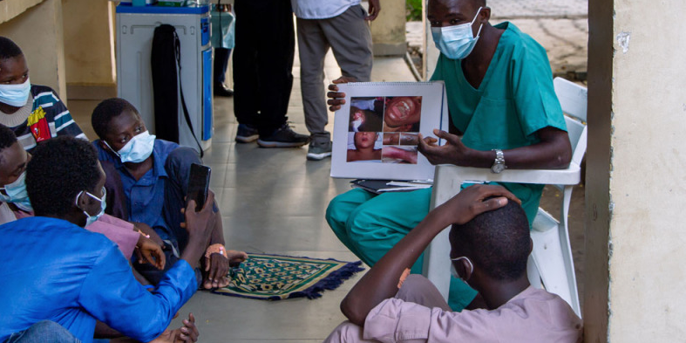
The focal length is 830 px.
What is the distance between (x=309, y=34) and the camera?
6.04 meters

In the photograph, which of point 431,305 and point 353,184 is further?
point 353,184

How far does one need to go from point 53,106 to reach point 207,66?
250 cm

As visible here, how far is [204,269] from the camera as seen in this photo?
3764mm

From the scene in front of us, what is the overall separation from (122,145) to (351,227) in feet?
3.62

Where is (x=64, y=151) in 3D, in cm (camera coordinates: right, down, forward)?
(-80, -6, 234)

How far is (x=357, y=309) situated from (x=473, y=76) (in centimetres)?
131

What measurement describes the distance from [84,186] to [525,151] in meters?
1.46

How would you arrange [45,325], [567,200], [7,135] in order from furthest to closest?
[567,200] > [7,135] > [45,325]

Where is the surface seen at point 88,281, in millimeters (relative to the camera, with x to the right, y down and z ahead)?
(-669, 289, 2155)

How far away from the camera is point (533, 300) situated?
6.65ft

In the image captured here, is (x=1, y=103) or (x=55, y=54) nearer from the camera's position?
(x=1, y=103)

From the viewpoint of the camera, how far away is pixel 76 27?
7505 mm

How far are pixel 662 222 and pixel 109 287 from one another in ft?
4.54

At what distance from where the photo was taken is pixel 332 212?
11.3ft

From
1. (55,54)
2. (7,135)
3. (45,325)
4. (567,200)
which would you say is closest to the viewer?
(45,325)

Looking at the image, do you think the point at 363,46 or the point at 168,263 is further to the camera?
the point at 363,46

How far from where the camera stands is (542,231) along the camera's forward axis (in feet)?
10.5

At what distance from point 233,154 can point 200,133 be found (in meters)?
0.30

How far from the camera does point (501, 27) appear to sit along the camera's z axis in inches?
123

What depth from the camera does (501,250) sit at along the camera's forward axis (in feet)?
7.01

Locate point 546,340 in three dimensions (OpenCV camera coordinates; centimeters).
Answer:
(48, 40, 197)

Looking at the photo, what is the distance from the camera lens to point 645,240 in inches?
72.5
